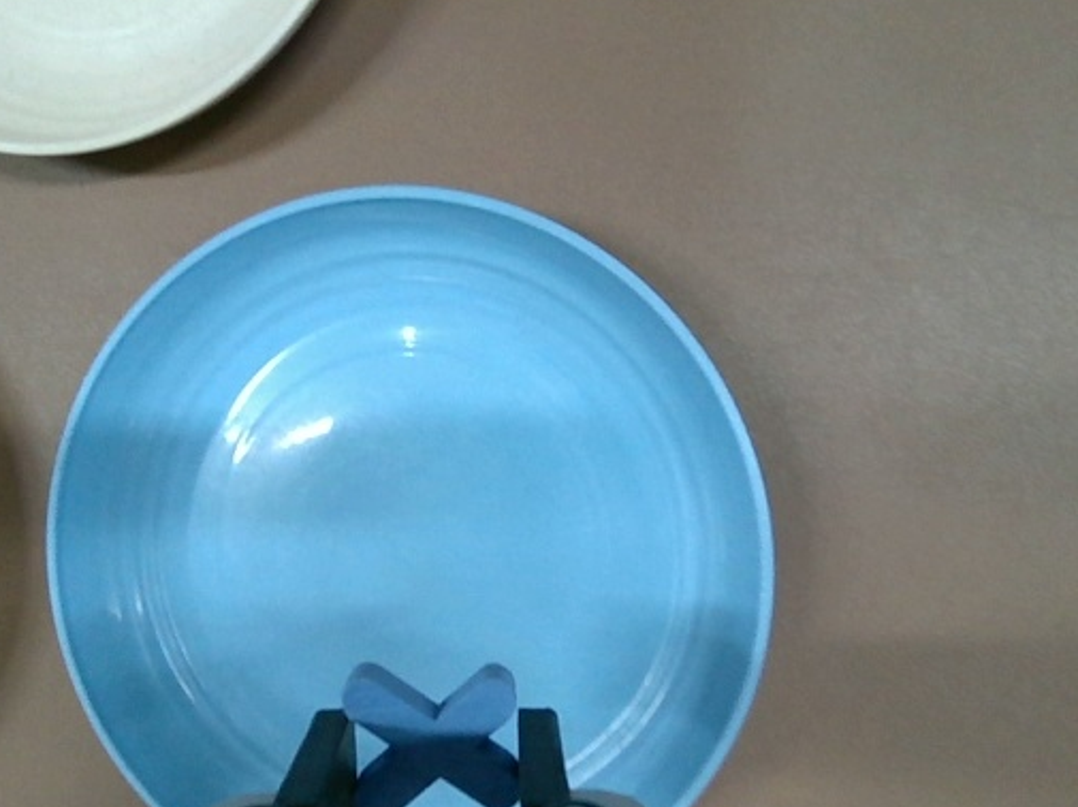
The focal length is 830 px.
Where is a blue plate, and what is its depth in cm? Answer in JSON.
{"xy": [413, 361], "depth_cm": 23.9}
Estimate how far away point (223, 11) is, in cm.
24.3
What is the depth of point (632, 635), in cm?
23.0
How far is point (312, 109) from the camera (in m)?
0.246
